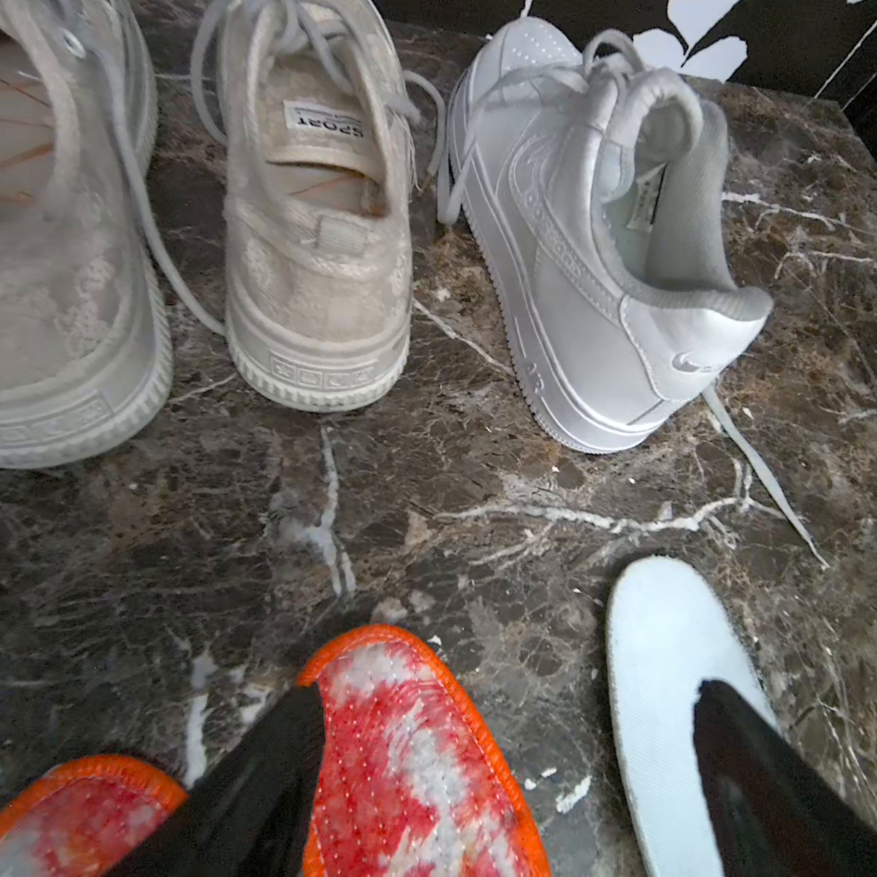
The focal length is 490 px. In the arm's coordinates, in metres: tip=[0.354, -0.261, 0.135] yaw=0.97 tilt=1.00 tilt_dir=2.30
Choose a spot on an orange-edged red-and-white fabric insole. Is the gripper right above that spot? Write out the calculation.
Orange-edged red-and-white fabric insole: at (411, 758)
Where the gripper would land: (400, 703)
Gap right in the image ≈ 0.007 m
Gap up in the image ≈ -0.017 m
Image right, in the arm's axes = (cos(yaw), sin(yaw)) = (cos(0.97), sin(0.97)) = (0.565, 0.825)
Image up, in the arm's axes = (-sin(yaw), cos(yaw)) = (-0.825, 0.565)
Move = gap right × image right + gap up × image up = 0.007 × (0.565, 0.825) + (-0.017) × (-0.825, 0.565) = (0.018, -0.004) m
Target = tip + move = (0.354, -0.261) + (0.018, -0.004) = (0.372, -0.265) m
Length of the move = √(0.018² + (-0.004)²) = 0.018 m
Lined up (within 0.02 m)? 0.018 < 0.02, so yes
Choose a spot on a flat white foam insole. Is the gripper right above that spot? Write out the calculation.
Flat white foam insole: at (655, 667)
Where the gripper would land: (400, 703)
Gap right in the image ≈ 0.113 m
Gap up in the image ≈ 0.012 m
Image right, in the arm's axes = (cos(yaw), sin(yaw)) = (cos(0.97), sin(0.97)) = (0.565, 0.825)
Image up, in the arm's axes = (-sin(yaw), cos(yaw)) = (-0.825, 0.565)
Move = gap right × image right + gap up × image up = 0.113 × (0.565, 0.825) + 0.012 × (-0.825, 0.565) = (0.054, 0.100) m
Target = tip + move = (0.354, -0.261) + (0.054, 0.100) = (0.408, -0.161) m
Length of the move = √(0.054² + 0.100²) = 0.114 m
Lined up (within 0.02 m)? 0.114 ≥ 0.02, so no
